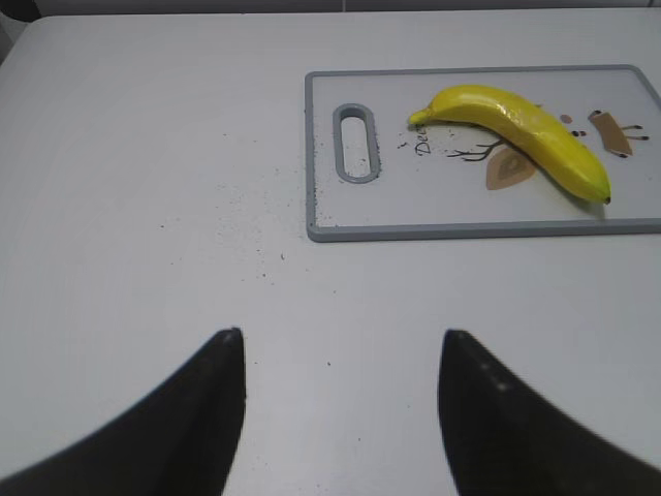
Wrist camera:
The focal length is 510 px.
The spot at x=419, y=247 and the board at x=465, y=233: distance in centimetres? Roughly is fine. 4
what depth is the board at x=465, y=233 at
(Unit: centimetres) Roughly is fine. 41
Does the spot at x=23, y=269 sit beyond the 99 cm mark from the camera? no
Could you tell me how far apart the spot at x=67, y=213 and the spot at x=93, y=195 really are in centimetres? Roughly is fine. 3
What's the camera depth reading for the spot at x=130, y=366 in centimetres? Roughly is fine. 35
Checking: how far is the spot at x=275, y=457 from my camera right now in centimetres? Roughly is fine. 31
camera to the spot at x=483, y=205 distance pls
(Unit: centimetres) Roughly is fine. 43
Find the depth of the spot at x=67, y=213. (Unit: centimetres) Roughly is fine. 44
